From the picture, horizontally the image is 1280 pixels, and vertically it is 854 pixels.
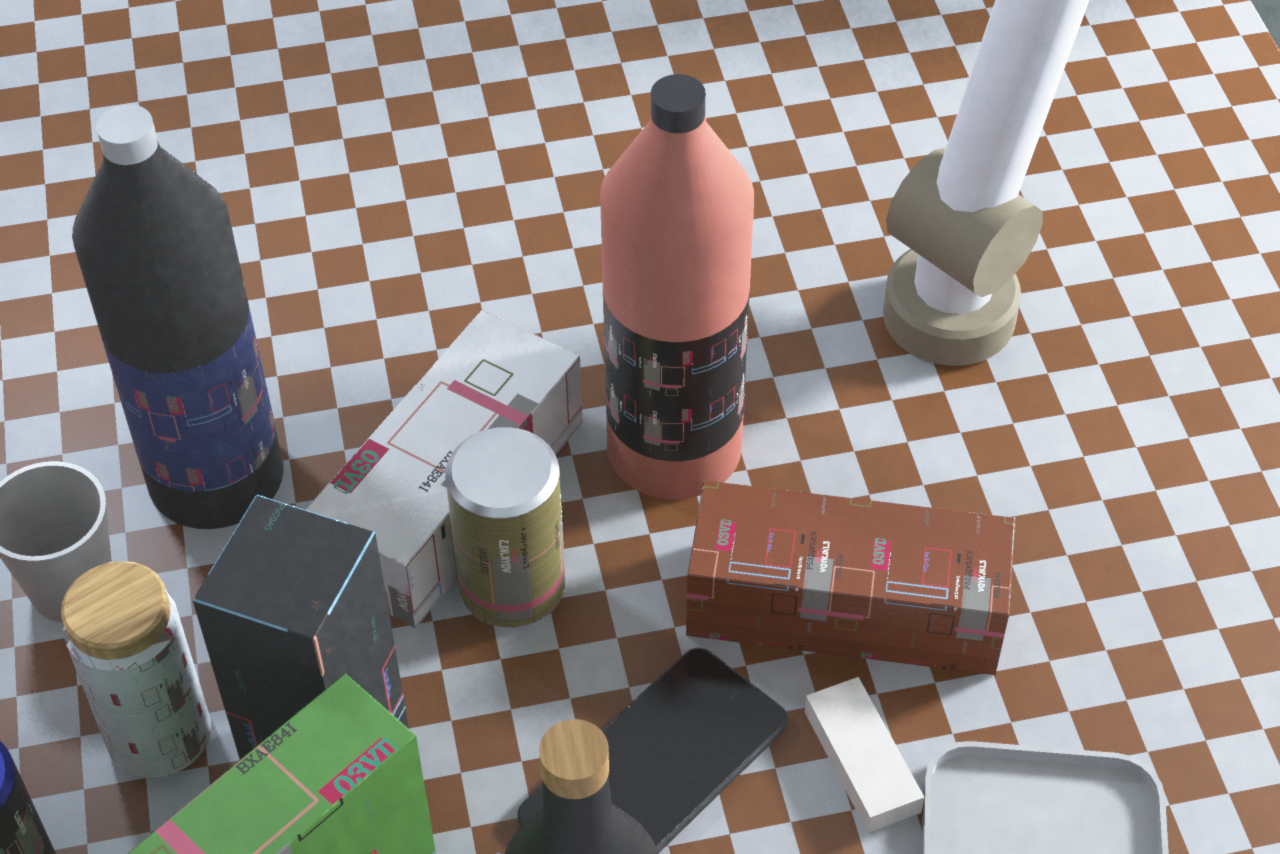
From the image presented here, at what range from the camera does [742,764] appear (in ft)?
4.187

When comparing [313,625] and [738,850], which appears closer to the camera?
[313,625]

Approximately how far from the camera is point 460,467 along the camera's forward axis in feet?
4.163

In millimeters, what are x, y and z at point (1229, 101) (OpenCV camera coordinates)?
(439, -242, 1631)

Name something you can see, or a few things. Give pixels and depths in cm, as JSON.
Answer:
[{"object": "block", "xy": [863, 754], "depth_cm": 126.7}, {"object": "box", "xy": [295, 618], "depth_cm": 109.5}]

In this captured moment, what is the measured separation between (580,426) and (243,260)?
28.2 cm

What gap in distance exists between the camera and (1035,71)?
1321mm

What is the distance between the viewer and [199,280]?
1.226 metres

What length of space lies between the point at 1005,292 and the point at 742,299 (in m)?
0.256

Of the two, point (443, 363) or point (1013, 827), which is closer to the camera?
point (1013, 827)

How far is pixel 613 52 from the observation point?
5.474ft

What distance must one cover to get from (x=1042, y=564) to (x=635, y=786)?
301 millimetres

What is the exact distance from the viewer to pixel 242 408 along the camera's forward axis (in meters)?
1.325

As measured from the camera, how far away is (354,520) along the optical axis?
4.305ft

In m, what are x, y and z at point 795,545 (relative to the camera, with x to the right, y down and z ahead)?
(0.092, 0.070, 1.301)

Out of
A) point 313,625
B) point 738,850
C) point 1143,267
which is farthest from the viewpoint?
point 1143,267

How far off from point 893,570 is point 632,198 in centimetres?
27.0

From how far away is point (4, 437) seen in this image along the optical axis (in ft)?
4.724
